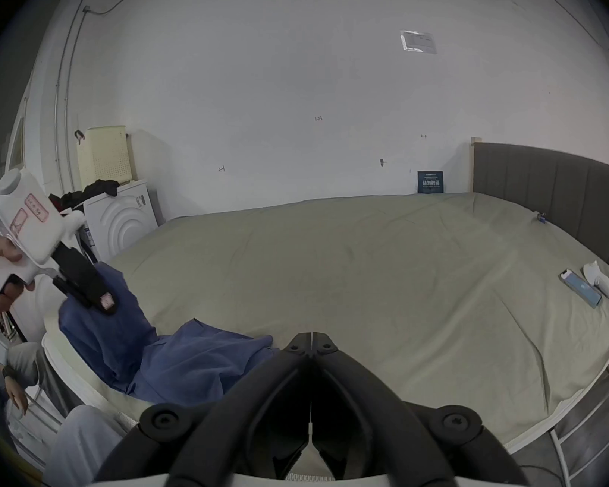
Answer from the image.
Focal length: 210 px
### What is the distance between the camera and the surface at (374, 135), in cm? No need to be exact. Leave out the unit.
105

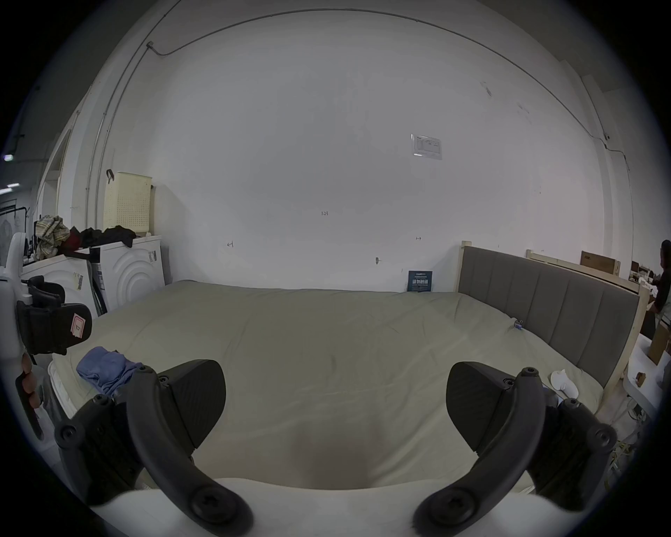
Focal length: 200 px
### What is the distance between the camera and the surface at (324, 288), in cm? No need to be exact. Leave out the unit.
127

